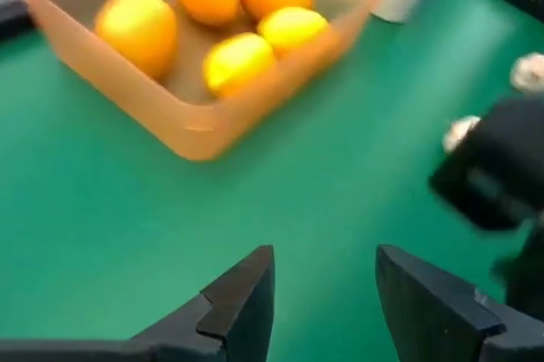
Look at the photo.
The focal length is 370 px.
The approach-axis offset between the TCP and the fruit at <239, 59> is 0.211 meters.
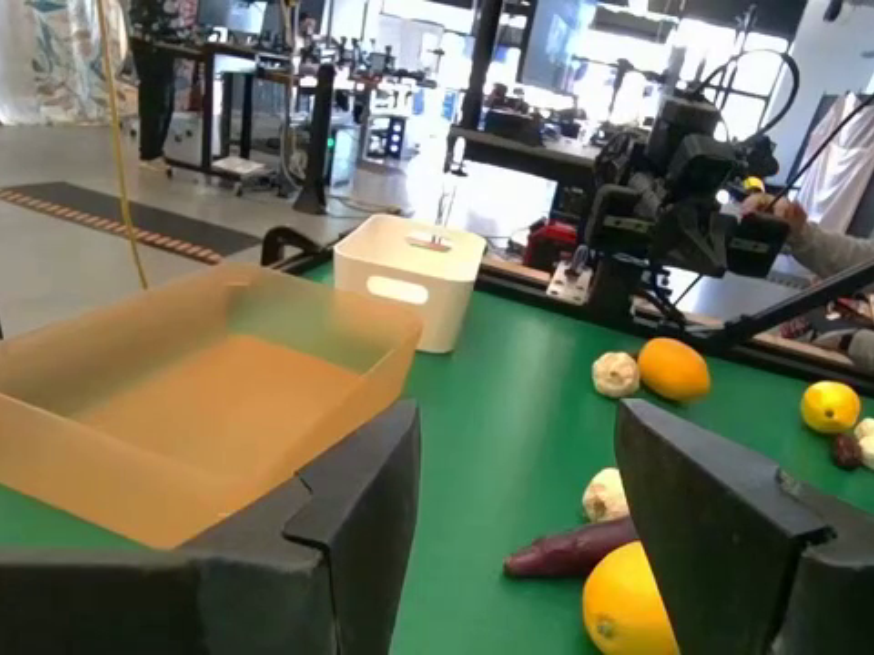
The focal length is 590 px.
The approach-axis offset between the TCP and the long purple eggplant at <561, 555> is 0.173 meters.
